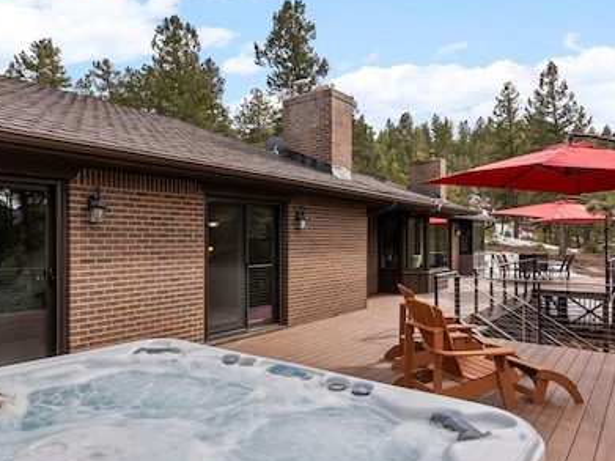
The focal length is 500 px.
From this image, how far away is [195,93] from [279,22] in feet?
17.7

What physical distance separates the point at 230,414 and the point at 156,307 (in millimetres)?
3069

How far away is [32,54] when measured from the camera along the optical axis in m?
22.5

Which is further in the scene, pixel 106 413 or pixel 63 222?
pixel 63 222

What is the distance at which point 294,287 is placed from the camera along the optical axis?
813 centimetres

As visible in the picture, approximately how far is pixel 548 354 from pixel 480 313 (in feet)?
11.6

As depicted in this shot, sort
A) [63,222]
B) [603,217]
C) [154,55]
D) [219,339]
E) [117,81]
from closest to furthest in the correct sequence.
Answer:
[63,222] → [219,339] → [603,217] → [154,55] → [117,81]

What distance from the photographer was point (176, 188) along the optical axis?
6.12 m

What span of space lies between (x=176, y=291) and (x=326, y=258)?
350cm

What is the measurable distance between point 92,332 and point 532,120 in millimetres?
32053

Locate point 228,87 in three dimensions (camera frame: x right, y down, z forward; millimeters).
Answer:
(-4080, -7233, 25719)

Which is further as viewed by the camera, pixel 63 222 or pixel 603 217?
pixel 603 217

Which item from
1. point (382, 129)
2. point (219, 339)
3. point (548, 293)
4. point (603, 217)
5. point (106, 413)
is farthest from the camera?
point (382, 129)

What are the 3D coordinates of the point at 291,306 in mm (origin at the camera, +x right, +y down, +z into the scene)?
(-275, 1217, 8044)

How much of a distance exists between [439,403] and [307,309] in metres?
5.65

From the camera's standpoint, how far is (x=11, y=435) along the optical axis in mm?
2698

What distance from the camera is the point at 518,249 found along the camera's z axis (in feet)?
106

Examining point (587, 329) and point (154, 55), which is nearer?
point (587, 329)

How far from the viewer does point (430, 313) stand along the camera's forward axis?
4289 millimetres

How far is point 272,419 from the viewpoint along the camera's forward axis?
119 inches

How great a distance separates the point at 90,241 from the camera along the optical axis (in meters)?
5.10

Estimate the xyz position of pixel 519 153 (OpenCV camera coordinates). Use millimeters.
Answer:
(12031, -4358, 31333)

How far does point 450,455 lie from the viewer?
228 cm
